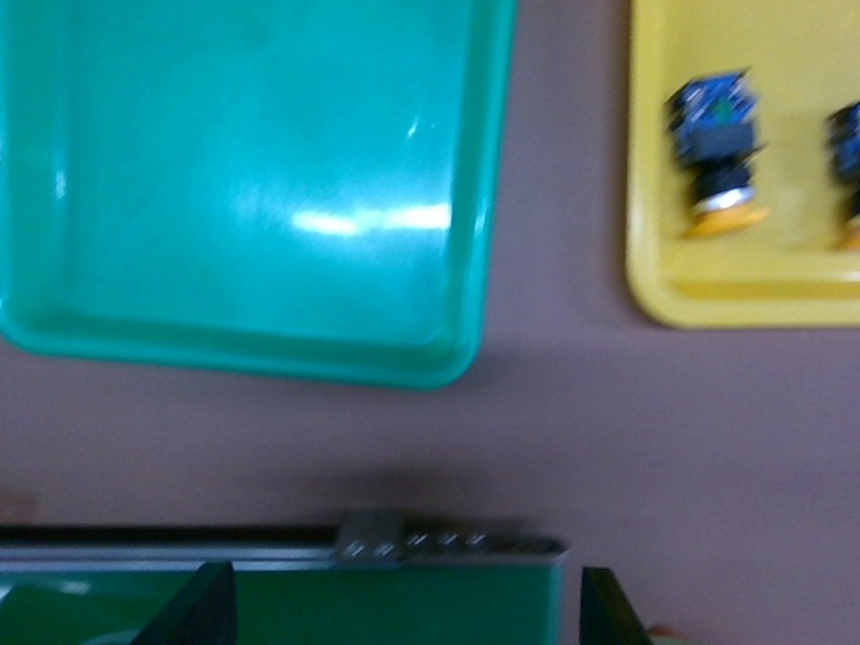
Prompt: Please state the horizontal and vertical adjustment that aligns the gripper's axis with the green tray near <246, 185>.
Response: Left 3.9 in, then up 5.5 in

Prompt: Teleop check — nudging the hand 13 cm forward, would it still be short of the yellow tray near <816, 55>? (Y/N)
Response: Y

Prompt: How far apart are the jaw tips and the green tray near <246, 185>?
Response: About 9.6 in

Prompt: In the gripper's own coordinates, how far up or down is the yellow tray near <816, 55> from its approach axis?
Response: Up 8.5 in

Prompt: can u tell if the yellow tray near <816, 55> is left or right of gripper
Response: Right

